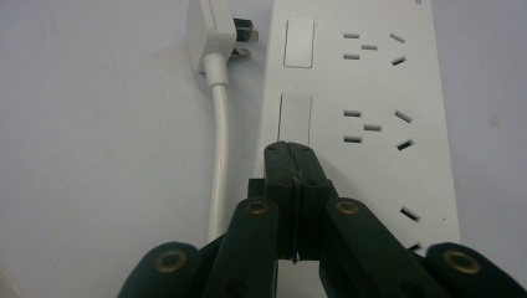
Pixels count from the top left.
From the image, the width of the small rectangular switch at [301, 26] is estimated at 1.3cm.
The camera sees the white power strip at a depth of 12.7cm.
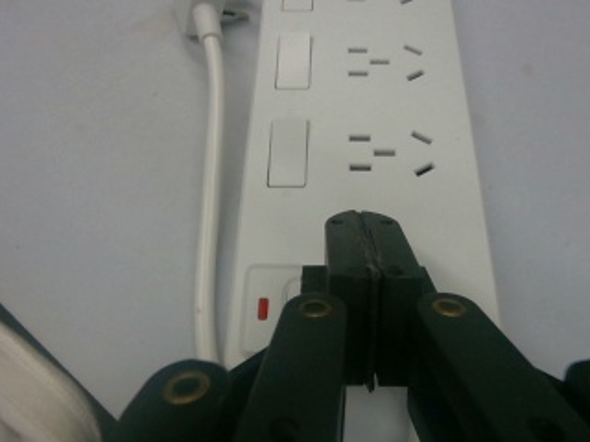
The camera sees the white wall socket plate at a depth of 15.0cm.
